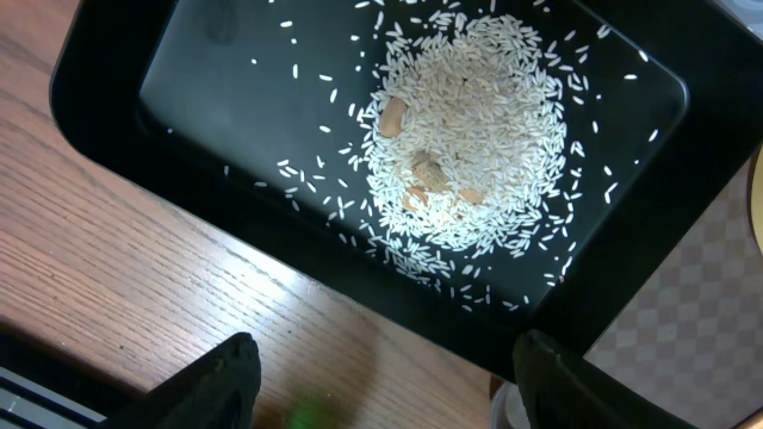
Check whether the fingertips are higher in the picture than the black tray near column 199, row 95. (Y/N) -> N.
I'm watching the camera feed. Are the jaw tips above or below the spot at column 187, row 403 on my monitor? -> Above.
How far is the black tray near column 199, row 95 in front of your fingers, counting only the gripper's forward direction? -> 130 millimetres forward.
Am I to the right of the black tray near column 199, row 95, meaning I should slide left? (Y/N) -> Y
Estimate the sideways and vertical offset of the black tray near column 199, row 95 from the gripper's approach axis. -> 93 millimetres left / 41 millimetres up.
